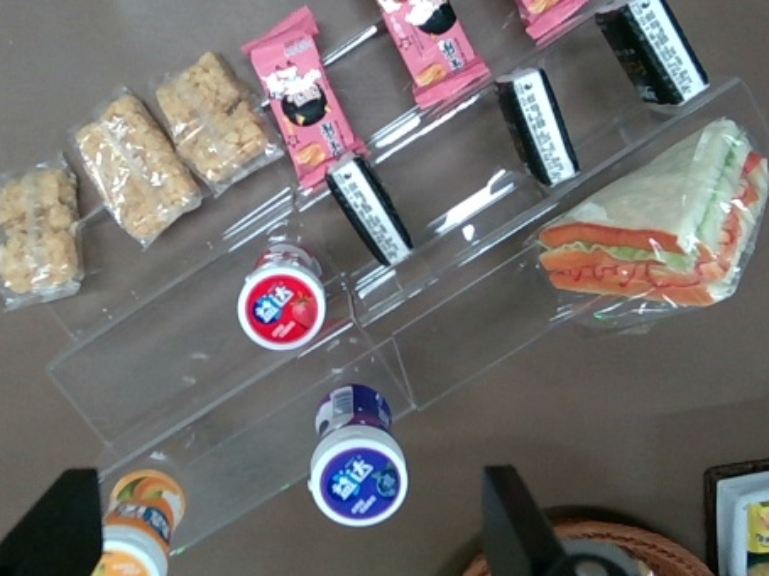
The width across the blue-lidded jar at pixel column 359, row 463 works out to 5.1 centimetres.
